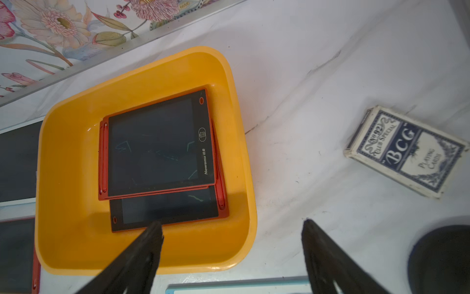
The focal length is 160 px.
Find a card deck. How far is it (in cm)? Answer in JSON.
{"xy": [407, 152], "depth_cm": 18.2}
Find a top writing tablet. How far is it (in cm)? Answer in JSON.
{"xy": [155, 145], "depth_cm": 27.0}
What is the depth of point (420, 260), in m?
0.181
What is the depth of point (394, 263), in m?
0.188
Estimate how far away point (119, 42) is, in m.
0.375
